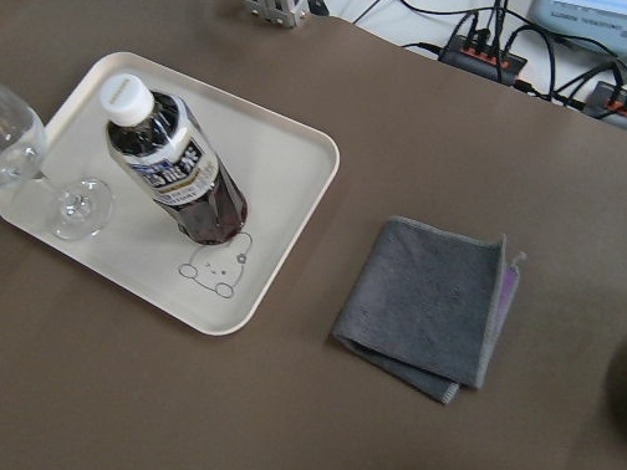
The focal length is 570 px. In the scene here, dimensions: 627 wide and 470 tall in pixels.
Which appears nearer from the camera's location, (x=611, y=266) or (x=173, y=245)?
(x=611, y=266)

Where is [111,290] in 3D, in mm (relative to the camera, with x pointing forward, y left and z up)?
(549, 191, -52)

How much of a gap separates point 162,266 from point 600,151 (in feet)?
1.391

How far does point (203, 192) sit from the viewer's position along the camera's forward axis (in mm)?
453

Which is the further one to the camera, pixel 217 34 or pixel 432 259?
pixel 217 34

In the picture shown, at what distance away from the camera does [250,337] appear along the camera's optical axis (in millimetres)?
514

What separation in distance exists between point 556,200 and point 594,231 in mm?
41

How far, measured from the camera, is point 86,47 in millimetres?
661

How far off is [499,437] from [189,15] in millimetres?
541

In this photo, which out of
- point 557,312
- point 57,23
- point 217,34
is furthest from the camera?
point 57,23

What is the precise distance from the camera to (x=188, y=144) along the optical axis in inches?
16.02

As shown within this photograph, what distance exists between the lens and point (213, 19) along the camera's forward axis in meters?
0.649

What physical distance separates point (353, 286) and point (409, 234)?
0.069 meters

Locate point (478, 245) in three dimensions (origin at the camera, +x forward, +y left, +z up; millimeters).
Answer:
(505, -145, -9)

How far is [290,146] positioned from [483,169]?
0.620ft

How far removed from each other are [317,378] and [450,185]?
0.703 ft

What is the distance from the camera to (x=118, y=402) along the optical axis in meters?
0.510

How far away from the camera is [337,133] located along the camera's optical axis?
0.573 m

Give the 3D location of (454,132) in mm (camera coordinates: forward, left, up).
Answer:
(556, -138, 100)

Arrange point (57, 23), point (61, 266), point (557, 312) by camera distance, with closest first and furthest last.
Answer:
point (557, 312) → point (61, 266) → point (57, 23)

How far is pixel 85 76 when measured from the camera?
0.647m

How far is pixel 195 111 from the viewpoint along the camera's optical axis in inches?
23.88
